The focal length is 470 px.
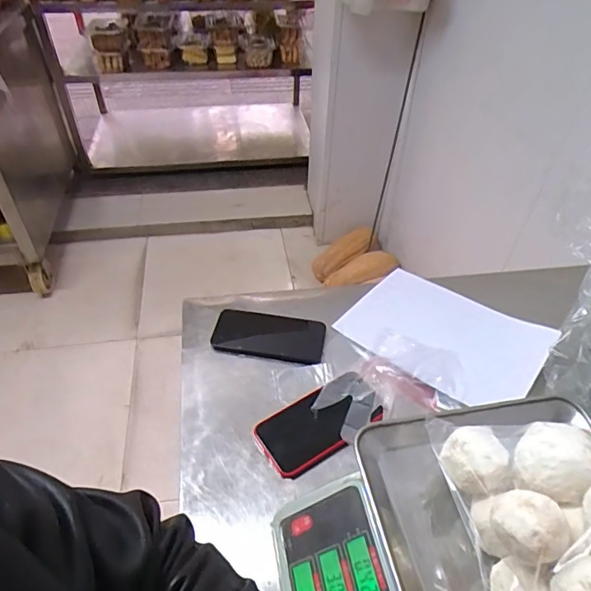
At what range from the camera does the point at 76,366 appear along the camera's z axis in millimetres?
1613

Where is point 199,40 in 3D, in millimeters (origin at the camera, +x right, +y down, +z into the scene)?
(-455, -1208, 2230)

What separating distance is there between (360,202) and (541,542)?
1676mm

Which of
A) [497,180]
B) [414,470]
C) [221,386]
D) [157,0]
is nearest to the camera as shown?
[414,470]

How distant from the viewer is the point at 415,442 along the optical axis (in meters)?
0.438

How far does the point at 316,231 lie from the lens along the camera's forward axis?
2.129 metres

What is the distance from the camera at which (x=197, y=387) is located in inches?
24.67

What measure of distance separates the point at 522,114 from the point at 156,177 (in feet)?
5.276

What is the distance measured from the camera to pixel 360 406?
59.4 centimetres

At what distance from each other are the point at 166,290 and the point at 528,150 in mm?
1391

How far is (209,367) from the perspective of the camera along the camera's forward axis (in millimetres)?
647

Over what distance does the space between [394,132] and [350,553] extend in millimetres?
1619

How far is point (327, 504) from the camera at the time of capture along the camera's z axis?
45.2 cm

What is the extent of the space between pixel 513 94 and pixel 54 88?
1.923 metres

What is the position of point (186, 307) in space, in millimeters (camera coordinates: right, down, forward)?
(-167, 18, 721)

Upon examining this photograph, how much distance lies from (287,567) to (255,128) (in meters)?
2.541

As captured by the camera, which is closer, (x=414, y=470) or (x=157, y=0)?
(x=414, y=470)

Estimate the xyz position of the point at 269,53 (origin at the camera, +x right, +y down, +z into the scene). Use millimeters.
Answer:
(-128, -1192, 2313)

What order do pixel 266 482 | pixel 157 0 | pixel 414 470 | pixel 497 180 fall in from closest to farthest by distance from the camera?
1. pixel 414 470
2. pixel 266 482
3. pixel 497 180
4. pixel 157 0

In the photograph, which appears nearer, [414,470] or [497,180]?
[414,470]

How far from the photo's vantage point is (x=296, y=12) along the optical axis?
80.29 inches

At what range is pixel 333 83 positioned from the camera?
180.8cm
